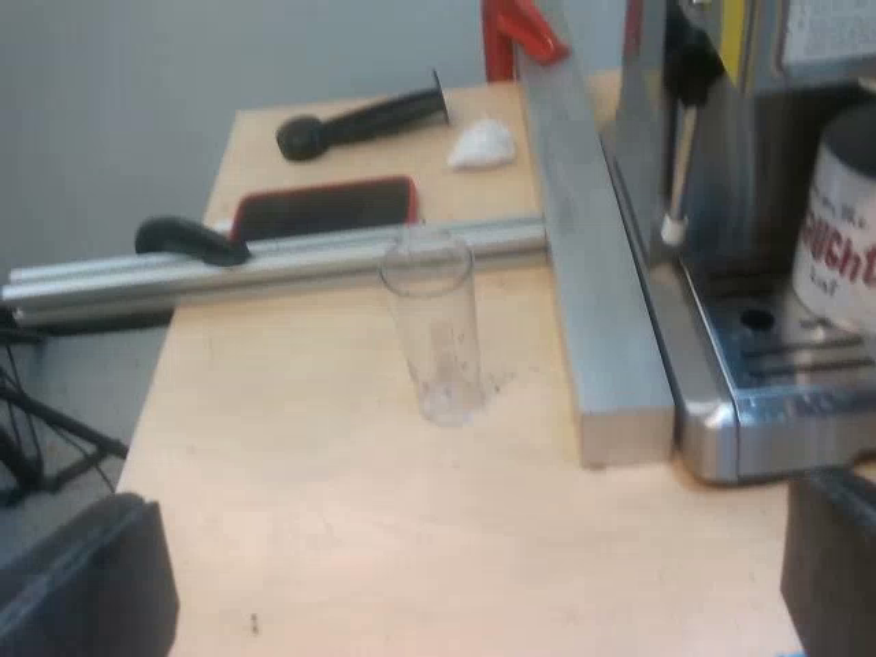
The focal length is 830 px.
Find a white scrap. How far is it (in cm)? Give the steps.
Position in the image: (482, 144)
Edges: (452, 144), (515, 144)
Apparent size = 515 - 452 = 63 px
True size ≈ 5.2 cm
Depth = focal length · true size / apparent size = 830 · 5.2 / 63 = 68.5 cm
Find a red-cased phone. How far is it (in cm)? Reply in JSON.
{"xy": [326, 208], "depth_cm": 65.6}
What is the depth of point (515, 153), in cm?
69.4
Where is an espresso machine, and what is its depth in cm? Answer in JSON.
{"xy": [746, 398], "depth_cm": 42.5}
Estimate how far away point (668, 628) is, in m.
0.403
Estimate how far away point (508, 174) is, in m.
0.681
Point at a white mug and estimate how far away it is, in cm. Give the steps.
Position in the image: (838, 240)
Edges: (833, 119), (833, 320)
Apparent size = 320 - 119 = 201 px
True size ≈ 10.5 cm
Depth = focal length · true size / apparent size = 830 · 10.5 / 201 = 43.4 cm
